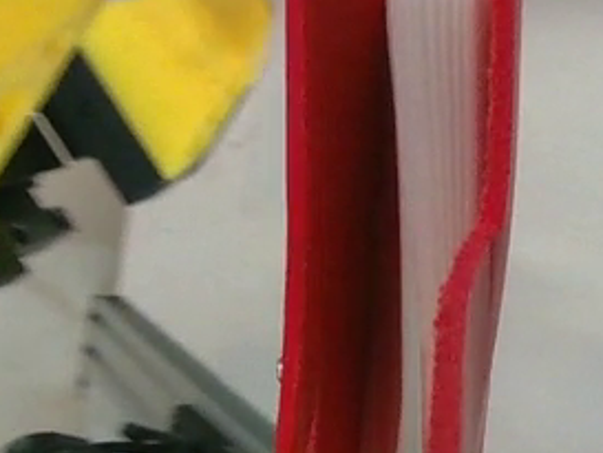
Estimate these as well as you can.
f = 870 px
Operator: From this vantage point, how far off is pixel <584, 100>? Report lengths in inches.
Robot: ~11.9 inches
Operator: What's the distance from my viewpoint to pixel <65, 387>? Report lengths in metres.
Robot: ~0.786 metres
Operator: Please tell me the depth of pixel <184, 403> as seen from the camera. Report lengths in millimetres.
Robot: ~591 millimetres
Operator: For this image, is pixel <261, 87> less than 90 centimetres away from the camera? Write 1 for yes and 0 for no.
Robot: 1
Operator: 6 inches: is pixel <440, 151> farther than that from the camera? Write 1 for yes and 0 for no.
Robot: 0
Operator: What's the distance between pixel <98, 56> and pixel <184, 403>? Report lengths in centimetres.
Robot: ~36.7 centimetres
